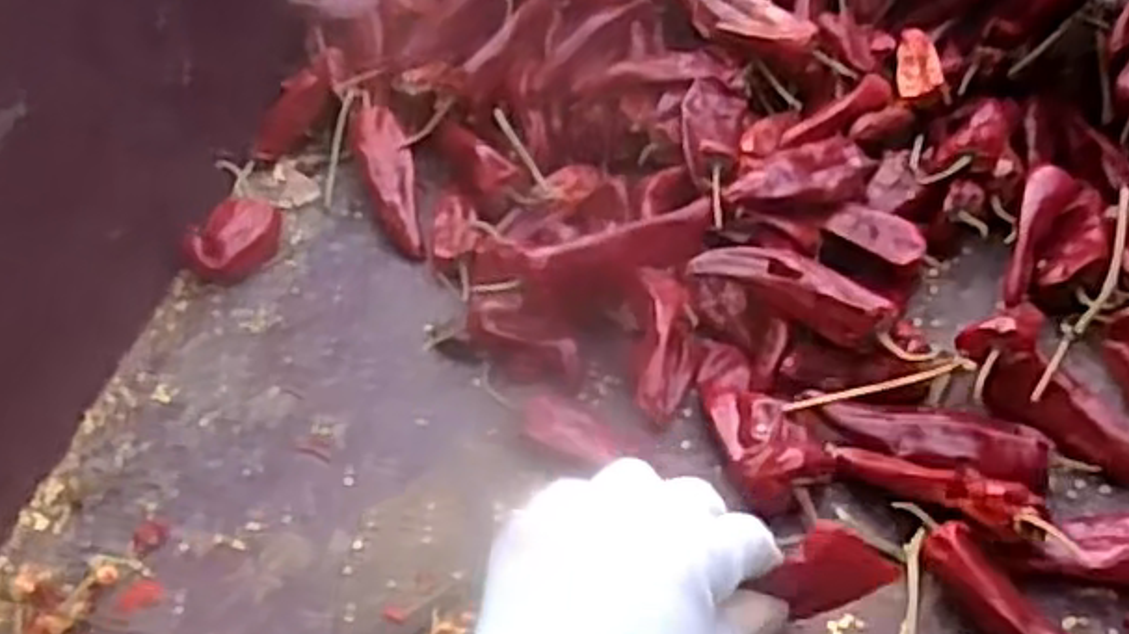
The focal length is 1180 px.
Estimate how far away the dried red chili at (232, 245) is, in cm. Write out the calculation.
Edges: (183, 239), (280, 239)
Actual size ~ 5.1 cm
Apparent size = 280 - 183 = 97 px
Distance = focal length * actual size / apparent size = 1180 * 5.1 / 97 = 62.0 cm
